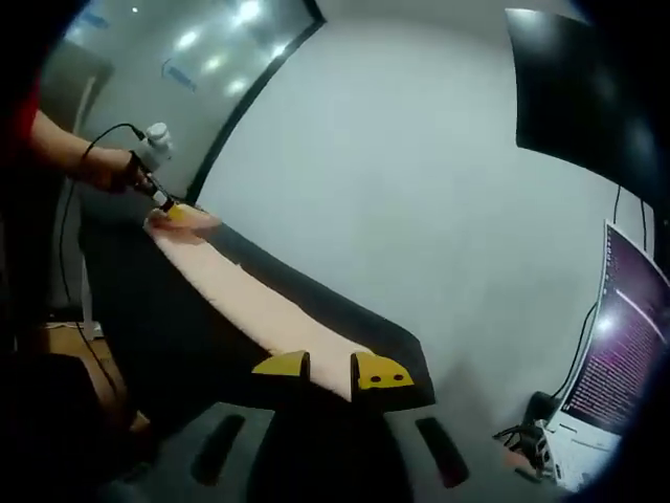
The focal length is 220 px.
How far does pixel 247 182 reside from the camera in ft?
3.070

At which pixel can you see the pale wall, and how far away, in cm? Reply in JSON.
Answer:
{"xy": [419, 189], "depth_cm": 72.0}

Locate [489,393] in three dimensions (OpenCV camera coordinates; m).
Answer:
(0.595, 0.547, 0.561)

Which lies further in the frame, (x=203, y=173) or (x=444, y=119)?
(x=203, y=173)

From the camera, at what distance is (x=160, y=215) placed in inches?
14.10

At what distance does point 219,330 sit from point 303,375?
0.201 m

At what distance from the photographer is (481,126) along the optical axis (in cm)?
64.7

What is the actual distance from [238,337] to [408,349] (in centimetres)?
44.1

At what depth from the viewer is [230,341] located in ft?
0.763

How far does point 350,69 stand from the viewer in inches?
32.60

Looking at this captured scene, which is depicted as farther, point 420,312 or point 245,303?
point 420,312

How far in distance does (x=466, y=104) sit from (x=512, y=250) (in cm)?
63.3

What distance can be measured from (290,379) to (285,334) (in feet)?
0.772

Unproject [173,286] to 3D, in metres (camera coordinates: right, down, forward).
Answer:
(-0.234, 0.051, 0.256)

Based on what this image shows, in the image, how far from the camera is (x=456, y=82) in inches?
26.52

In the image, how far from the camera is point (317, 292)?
25.49 inches

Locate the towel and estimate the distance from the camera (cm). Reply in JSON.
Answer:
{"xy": [251, 309], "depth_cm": 32.4}

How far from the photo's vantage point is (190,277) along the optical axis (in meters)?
0.306

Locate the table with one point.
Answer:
(136, 314)

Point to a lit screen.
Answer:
[612,367]
